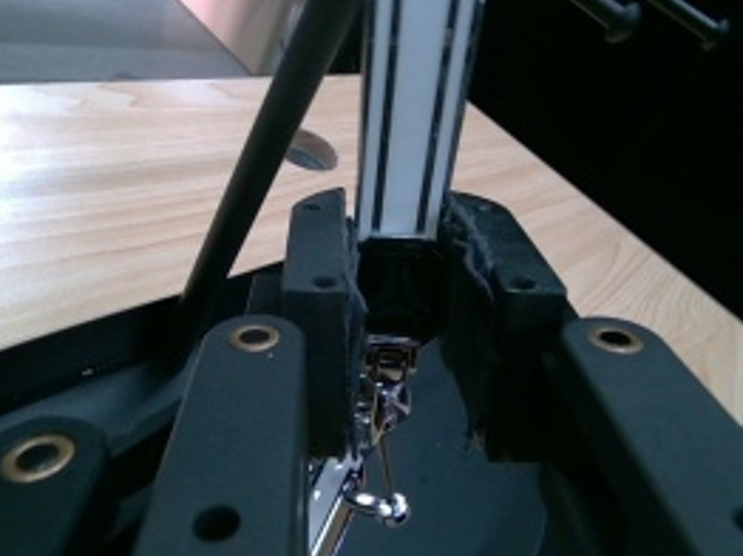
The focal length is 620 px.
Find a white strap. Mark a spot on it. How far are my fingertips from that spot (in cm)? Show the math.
Where the fingertips would meet: at (387, 276), depth ≈ 11.4 cm
White strap: at (423, 66), depth ≈ 9.0 cm
Forward = object depth - fingertip depth = 9.0 - 11.4 = -2.4 cm
Right of the fingertips ≈ 0.3 cm
Down from the fingertips ≈ -3.2 cm
Straight-line distance = sqrt(forward^2 + right^2 + down^2) = sqrt((-2.4)^2 + 0.3^2 + (-3.2)^2) = 4.0 cm
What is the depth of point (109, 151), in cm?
33.1
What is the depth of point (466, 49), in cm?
8.9
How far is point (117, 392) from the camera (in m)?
0.222
